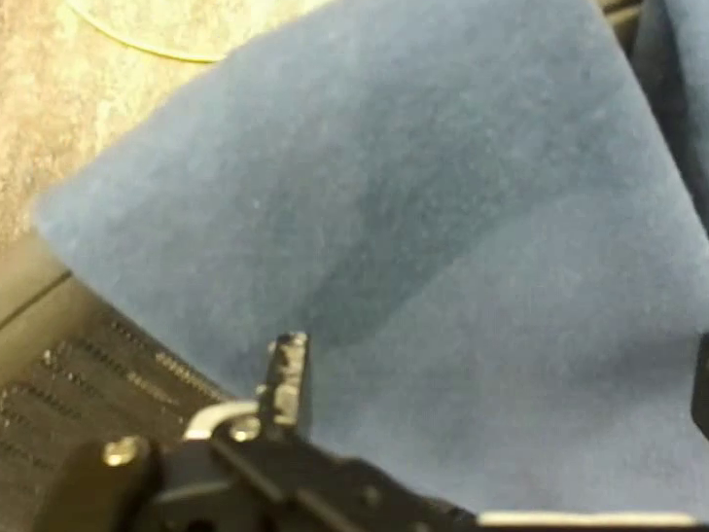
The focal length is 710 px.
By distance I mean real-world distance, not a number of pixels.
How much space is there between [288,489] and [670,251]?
9.7 centimetres

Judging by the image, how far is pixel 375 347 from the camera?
166 mm

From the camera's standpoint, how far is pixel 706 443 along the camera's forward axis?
176mm

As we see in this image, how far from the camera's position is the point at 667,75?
0.146m

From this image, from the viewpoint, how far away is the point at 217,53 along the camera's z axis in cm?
122.5

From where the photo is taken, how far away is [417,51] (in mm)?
136

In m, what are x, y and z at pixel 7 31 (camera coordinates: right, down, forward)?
(-0.651, -0.440, 1.346)

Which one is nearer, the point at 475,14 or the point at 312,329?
the point at 475,14

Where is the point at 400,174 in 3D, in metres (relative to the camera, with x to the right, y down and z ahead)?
(0.009, -0.019, 0.147)

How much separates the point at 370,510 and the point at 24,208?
1392 mm

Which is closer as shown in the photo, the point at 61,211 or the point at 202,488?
the point at 202,488

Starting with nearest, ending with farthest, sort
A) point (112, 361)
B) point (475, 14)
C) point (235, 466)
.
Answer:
point (235, 466) < point (475, 14) < point (112, 361)

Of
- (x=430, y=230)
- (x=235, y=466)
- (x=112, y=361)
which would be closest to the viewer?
(x=235, y=466)

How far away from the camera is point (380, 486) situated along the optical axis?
0.306ft

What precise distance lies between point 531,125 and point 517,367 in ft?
0.192

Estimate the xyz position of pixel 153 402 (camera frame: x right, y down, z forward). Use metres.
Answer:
(-0.057, 0.038, 0.202)

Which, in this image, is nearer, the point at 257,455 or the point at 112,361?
the point at 257,455

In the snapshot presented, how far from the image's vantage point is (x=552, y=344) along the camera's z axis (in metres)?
0.164

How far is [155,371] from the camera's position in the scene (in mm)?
191

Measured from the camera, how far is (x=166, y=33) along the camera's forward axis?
4.111 feet

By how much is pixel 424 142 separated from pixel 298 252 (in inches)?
1.39

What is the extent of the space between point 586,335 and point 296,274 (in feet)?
0.221

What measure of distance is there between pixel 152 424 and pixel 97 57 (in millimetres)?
1229
